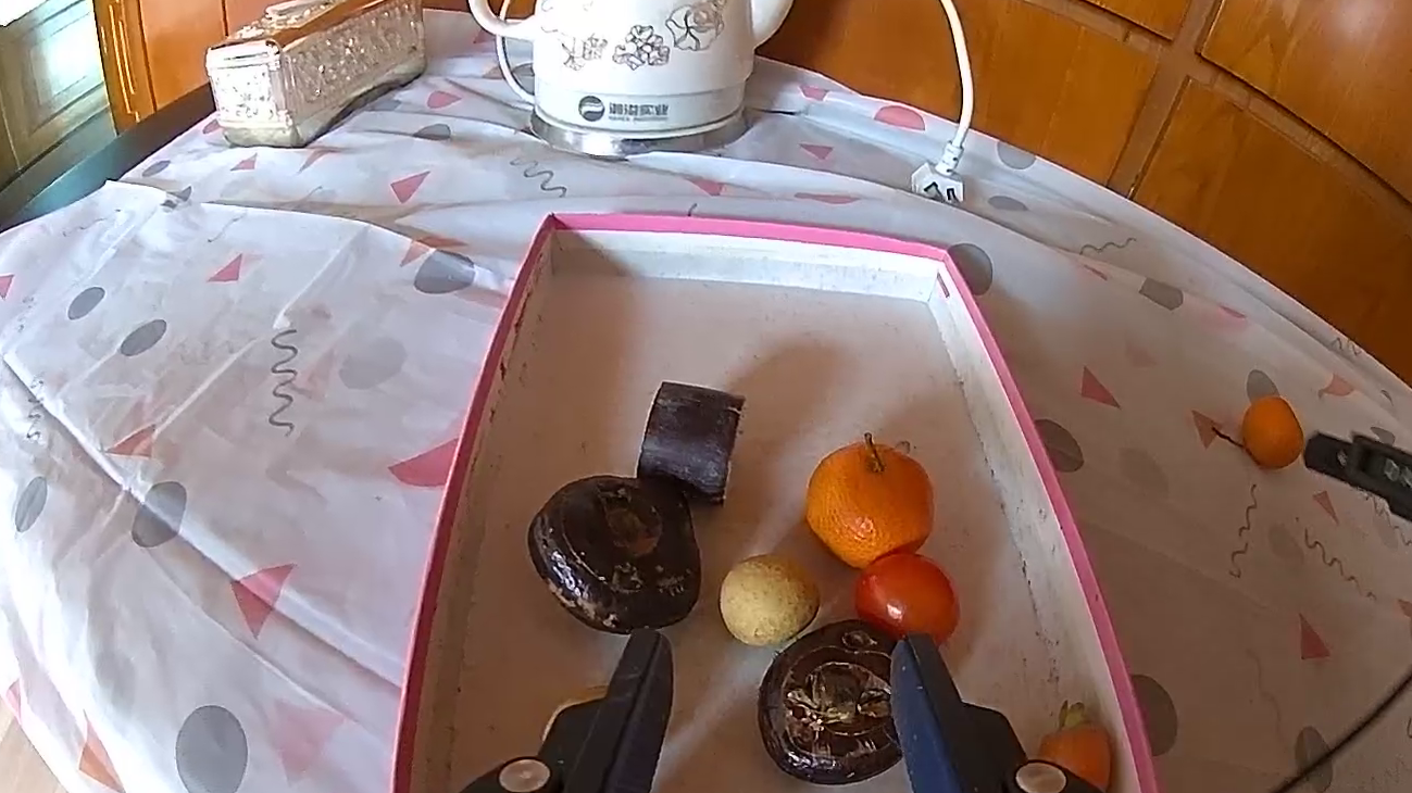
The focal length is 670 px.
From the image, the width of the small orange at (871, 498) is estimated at 4 centimeters.
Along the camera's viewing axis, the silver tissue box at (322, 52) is 33 centimeters out.
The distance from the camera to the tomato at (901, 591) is 18 centimeters.
